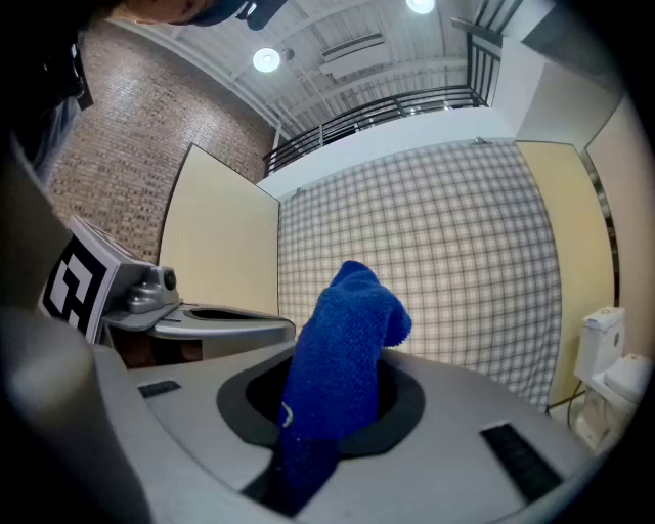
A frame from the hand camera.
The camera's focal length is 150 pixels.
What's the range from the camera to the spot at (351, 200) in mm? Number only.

968

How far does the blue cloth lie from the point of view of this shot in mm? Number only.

65

